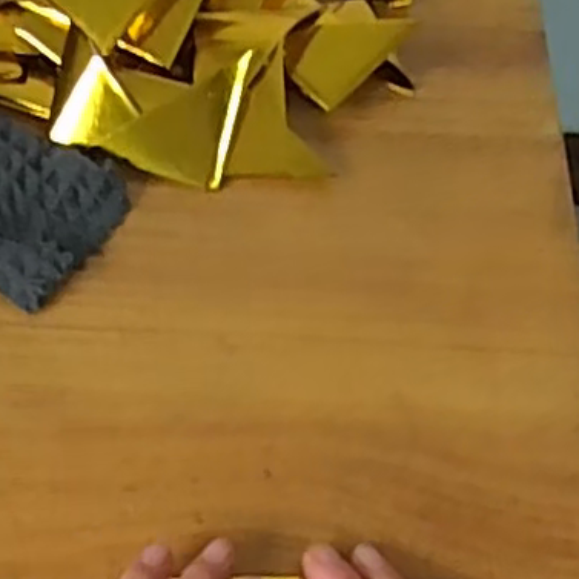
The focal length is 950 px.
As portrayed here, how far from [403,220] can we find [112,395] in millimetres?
179

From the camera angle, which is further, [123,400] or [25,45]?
[25,45]

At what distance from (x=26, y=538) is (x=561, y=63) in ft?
2.50

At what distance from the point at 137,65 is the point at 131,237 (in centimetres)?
9.4

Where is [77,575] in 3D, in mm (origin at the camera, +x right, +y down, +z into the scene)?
(-88, 119, 388)

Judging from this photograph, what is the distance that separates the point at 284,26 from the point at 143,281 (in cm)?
16.8

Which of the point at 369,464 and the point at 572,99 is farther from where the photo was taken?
the point at 572,99

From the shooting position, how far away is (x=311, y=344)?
0.46m

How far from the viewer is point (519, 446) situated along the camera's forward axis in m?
0.43

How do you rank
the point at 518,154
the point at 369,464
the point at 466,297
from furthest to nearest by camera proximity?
the point at 518,154 > the point at 466,297 > the point at 369,464

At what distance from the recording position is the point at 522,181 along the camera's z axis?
0.52m

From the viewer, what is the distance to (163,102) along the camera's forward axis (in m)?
0.50

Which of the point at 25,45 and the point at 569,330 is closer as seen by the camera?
the point at 569,330

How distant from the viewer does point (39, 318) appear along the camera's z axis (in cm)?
45.0

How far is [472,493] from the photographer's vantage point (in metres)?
0.42

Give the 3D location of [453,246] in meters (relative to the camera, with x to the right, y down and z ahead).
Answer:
(0.086, -0.022, 0.496)

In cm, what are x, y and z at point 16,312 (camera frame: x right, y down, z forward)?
(-13.1, 1.1, 45.1)

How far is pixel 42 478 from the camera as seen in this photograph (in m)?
0.41

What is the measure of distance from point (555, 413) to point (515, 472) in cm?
3.7

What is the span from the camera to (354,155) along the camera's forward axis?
52.2cm

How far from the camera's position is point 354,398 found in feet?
1.46

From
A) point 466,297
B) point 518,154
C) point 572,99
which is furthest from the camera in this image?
point 572,99

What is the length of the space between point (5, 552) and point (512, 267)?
28.1 cm
